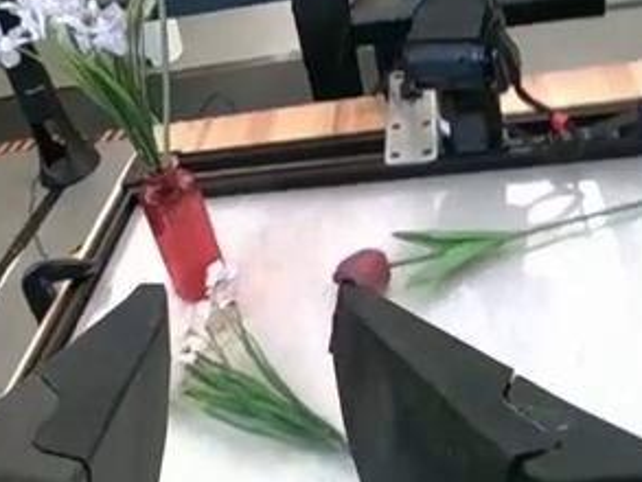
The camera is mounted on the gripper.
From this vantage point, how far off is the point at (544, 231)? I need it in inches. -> Maybe 25 inches.
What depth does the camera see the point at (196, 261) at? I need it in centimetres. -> Maybe 61 centimetres.
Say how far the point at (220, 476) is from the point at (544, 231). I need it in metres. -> 0.33 metres or so.
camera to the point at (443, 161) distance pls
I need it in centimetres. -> Somewhere near 71 centimetres.
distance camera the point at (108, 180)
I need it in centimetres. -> 247 centimetres.
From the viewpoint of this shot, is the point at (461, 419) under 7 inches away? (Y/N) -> Y
